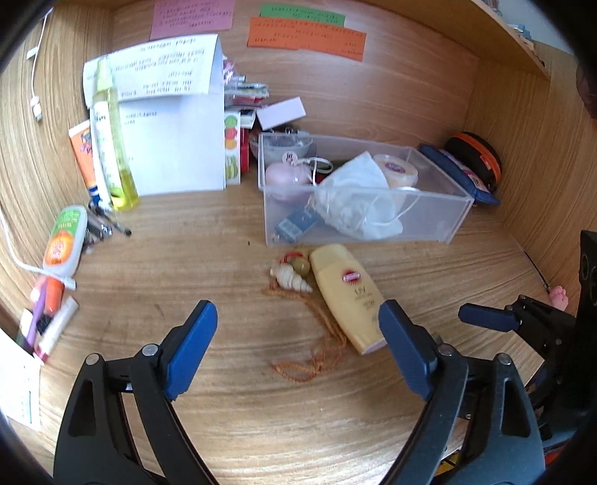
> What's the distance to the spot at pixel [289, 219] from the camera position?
Roughly 21.1 cm.
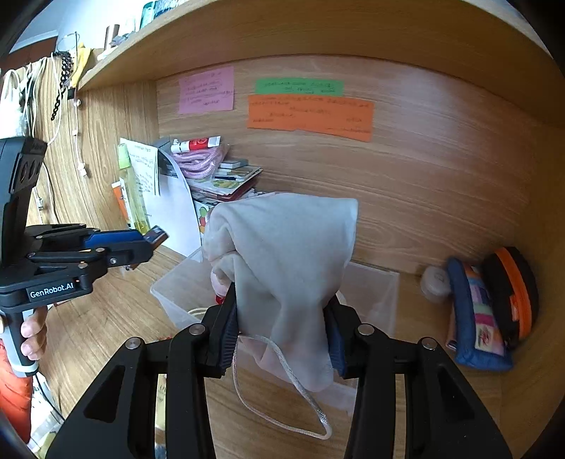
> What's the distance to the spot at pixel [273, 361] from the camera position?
Roughly 10.4 cm.
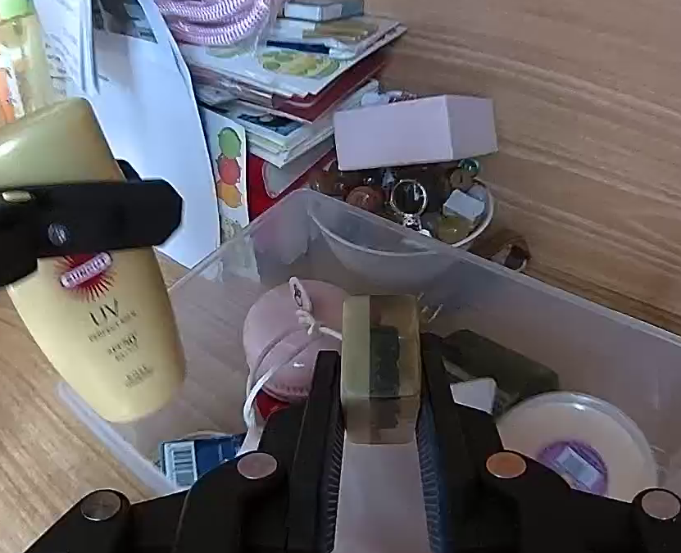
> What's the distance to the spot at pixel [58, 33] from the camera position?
Roughly 21.7 cm.
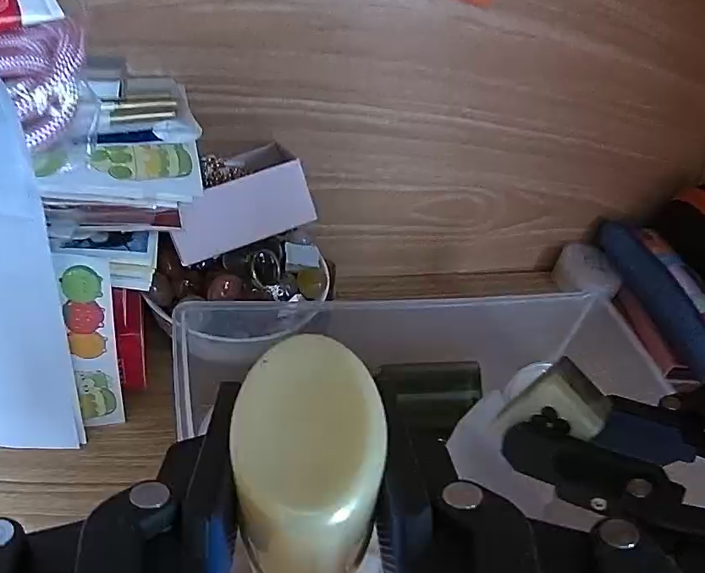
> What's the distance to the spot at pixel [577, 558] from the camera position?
Roughly 6.8 cm.
